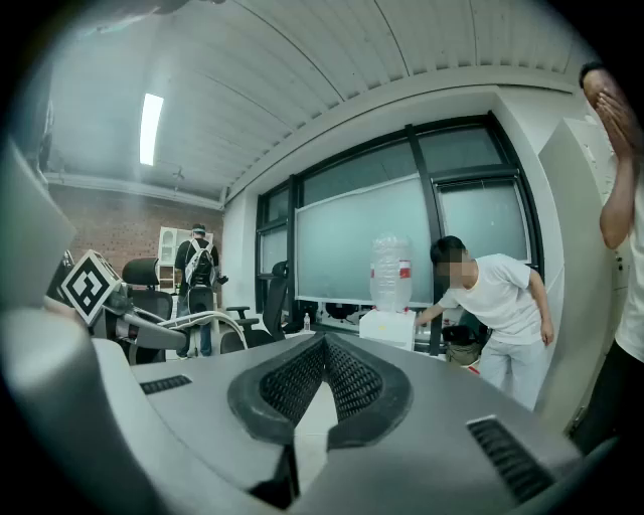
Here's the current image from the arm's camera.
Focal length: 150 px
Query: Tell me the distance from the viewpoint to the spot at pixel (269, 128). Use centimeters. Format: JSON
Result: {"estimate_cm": 149.4}
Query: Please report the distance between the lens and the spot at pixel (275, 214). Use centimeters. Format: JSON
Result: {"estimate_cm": 248.3}
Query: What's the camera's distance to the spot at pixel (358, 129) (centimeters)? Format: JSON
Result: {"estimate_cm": 130.1}
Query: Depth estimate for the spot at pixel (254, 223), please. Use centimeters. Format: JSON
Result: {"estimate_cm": 253.5}
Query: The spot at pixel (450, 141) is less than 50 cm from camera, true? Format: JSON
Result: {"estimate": false}
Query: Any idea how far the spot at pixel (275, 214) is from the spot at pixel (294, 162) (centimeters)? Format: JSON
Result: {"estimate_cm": 96.3}
